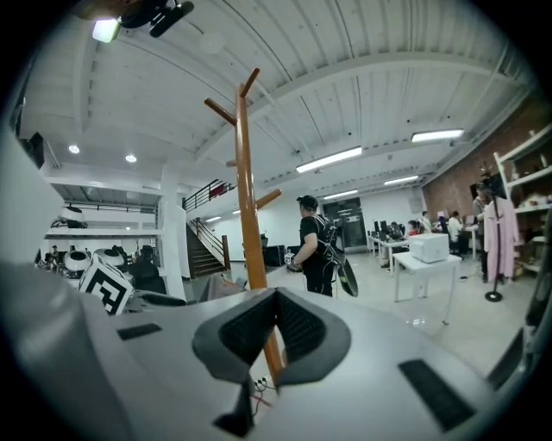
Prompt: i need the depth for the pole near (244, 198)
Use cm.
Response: I'd estimate 22.5 cm.

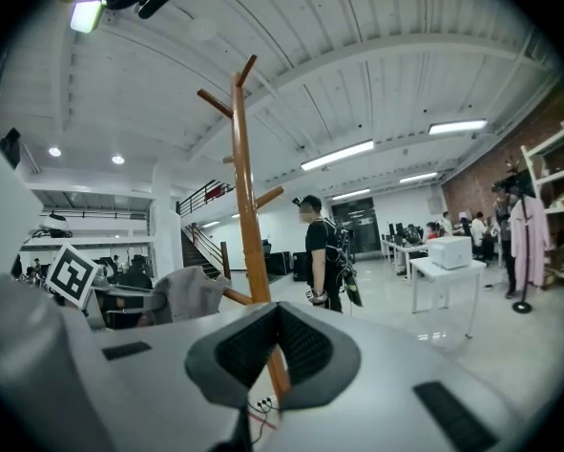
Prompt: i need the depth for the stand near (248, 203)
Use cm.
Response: I'd estimate 22.6 cm.

